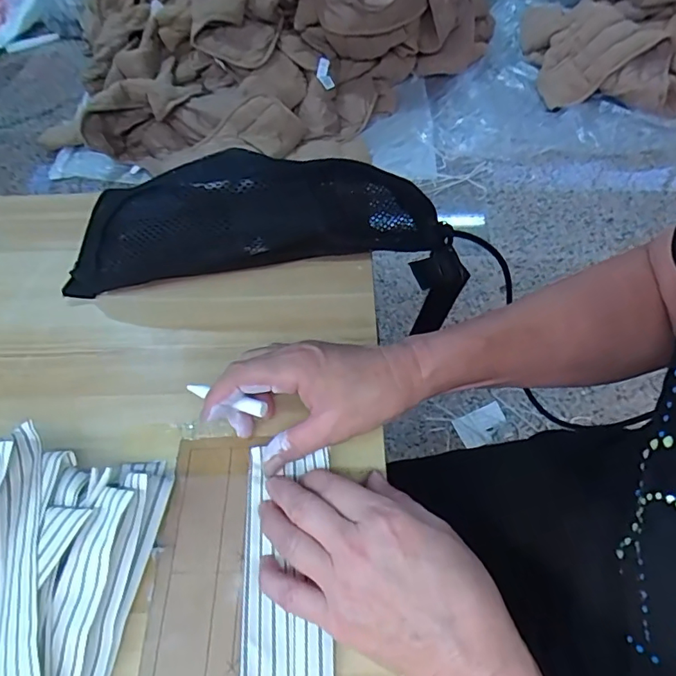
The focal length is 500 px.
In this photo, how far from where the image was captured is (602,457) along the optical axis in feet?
1.40

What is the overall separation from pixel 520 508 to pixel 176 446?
28.7 centimetres

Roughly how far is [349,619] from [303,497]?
6.6 centimetres

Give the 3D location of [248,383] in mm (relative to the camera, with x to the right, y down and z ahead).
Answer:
(-54, 27, 299)

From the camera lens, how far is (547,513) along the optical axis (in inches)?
16.26

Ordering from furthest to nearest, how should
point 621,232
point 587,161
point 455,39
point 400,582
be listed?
point 455,39 > point 587,161 > point 621,232 > point 400,582

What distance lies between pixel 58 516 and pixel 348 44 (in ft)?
6.06

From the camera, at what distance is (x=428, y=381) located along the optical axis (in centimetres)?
31.2

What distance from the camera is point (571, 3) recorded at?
224.7 cm

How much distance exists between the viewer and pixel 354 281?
1.383 ft

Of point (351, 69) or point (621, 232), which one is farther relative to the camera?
point (351, 69)

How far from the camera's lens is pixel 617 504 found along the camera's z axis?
0.39 metres

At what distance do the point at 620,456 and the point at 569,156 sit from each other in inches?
60.62

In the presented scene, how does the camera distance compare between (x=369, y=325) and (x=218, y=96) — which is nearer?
(x=369, y=325)

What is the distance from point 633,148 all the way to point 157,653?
193.6 centimetres

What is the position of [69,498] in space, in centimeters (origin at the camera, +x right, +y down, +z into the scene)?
(-16.1, 9.6, 29.9)

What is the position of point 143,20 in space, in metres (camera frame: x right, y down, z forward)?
(-0.737, -1.202, 1.895)

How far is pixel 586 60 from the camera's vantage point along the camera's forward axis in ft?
5.87

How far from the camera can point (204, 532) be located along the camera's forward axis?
31.1 cm

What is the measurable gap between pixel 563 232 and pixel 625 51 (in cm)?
81.8

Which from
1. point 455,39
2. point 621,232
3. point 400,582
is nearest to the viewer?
point 400,582

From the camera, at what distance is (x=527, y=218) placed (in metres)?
1.52
